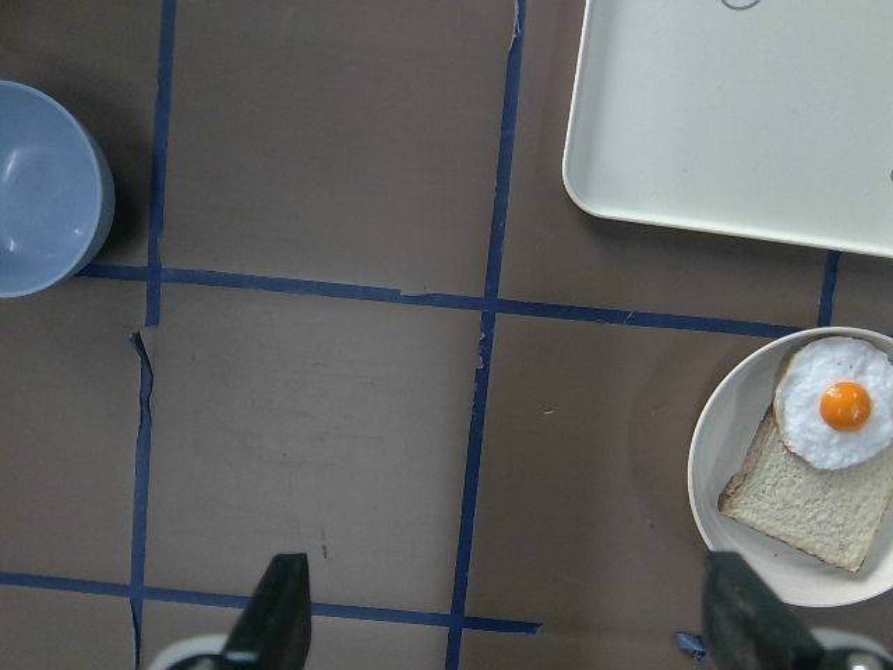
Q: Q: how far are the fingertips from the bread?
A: My estimate: 397 mm.
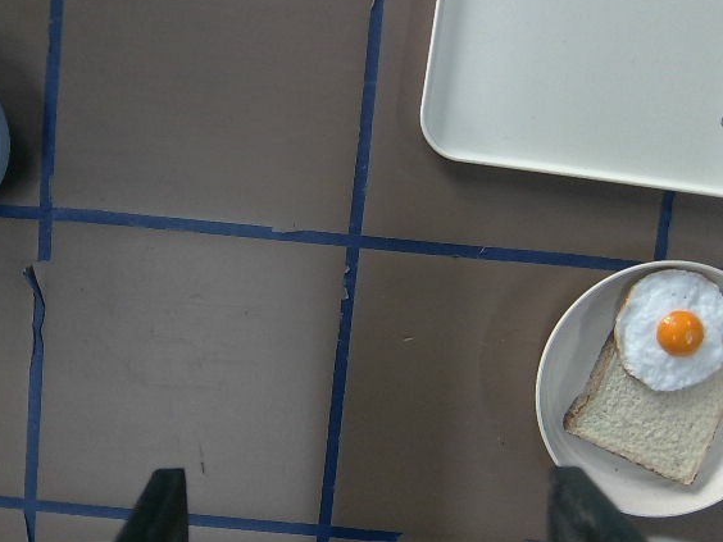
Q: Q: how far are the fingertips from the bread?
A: My estimate: 398 mm.
